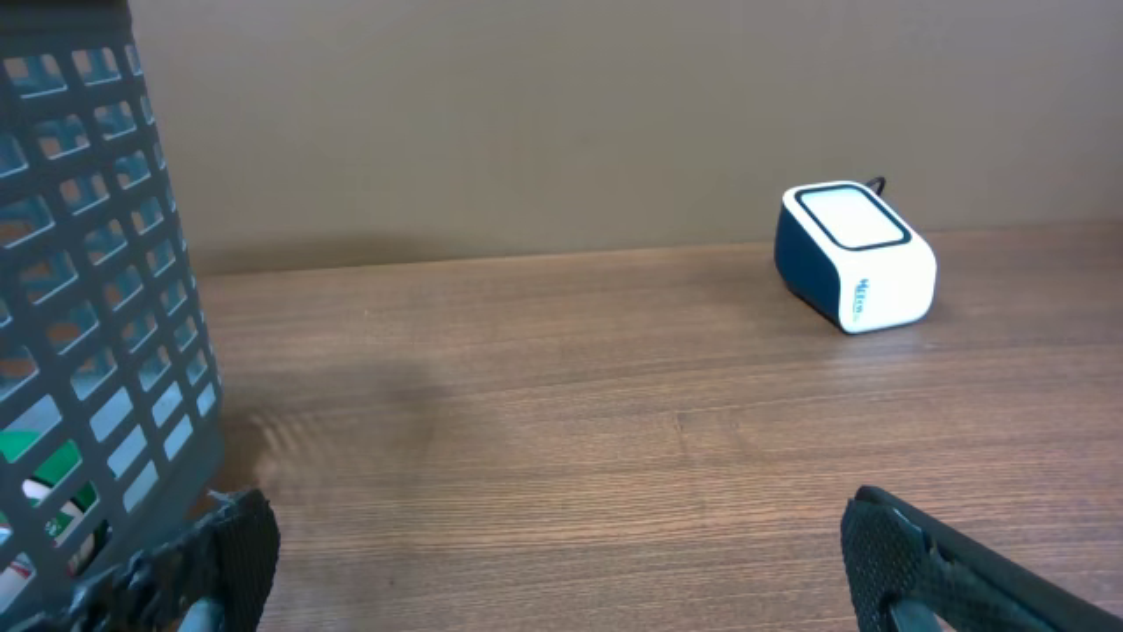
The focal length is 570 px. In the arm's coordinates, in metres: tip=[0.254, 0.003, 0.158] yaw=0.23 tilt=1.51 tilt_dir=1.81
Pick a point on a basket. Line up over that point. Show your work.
Basket: pixel (111, 383)
Spot straight below the gripper: below the picture
Offset right in the picture ≈ -0.203 m
Offset up in the picture ≈ 0.136 m
Picture right, in the arm's axes = (cos(yaw), sin(yaw)) = (cos(0.23), sin(0.23)) = (0.974, 0.228)
Picture up, in the arm's axes = (-sin(yaw), cos(yaw)) = (-0.228, 0.974)
Move = offset right · picture right + offset up · picture up = -0.203 · (0.974, 0.228) + 0.136 · (-0.228, 0.974) = (-0.229, 0.086) m
New position = tip + move = (0.254, 0.003) + (-0.229, 0.086) = (0.025, 0.089) m
Distance to move = √((-0.229)² + 0.086²) = 0.245 m
Already lined up (within 0.02 m)? 0.245 ≥ 0.02, so no
